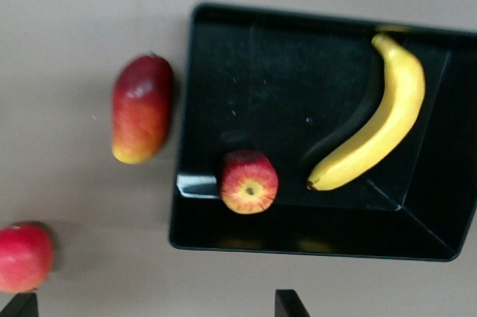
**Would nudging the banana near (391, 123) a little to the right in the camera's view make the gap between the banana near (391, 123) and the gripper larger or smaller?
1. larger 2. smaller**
1.

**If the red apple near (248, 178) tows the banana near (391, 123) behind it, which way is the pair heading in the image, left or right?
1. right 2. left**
2.

